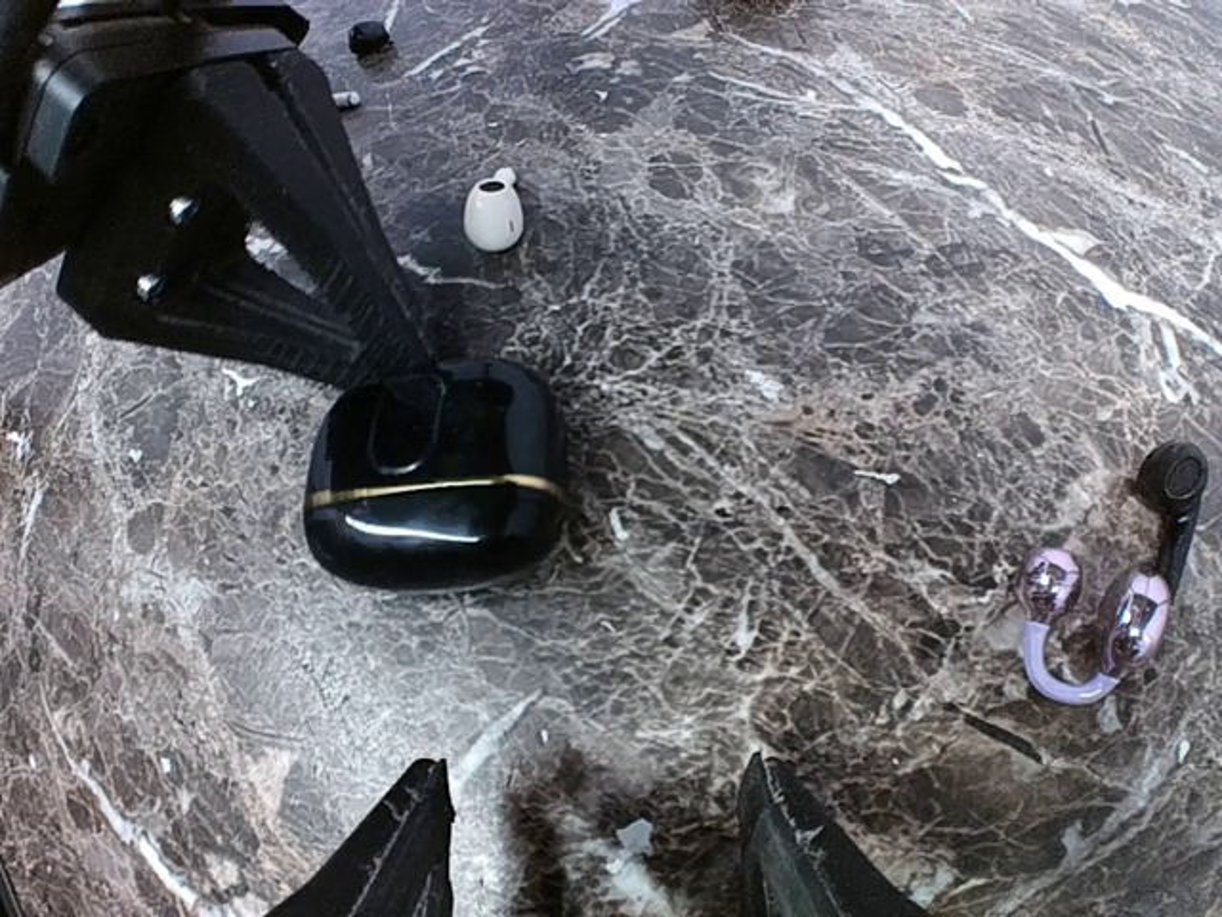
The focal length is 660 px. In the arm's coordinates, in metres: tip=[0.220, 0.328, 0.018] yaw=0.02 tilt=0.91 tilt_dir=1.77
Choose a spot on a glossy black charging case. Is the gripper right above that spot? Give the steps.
Glossy black charging case: at (434, 491)
Where the gripper would land: (609, 789)
Error right in the image ~ -0.025 m
Error up in the image ~ 0.049 m
Image right, in the arm's axes = (cos(yaw), sin(yaw)) = (cos(0.02), sin(0.02)) = (1.000, 0.020)
Image up, in the arm's axes = (-sin(yaw), cos(yaw)) = (-0.020, 1.000)
Move = error right * image right + error up * image up = -0.025 * (1.000, 0.020) + 0.049 * (-0.020, 1.000) = (-0.026, 0.049) m
Goal = tip + move = (0.220, 0.328) + (-0.026, 0.049) = (0.194, 0.377) m
Length of the move = sqrt((-0.026)**2 + 0.049**2) = 0.055 m
Lined up (within 0.02 m)? 0.055 >= 0.02, so no
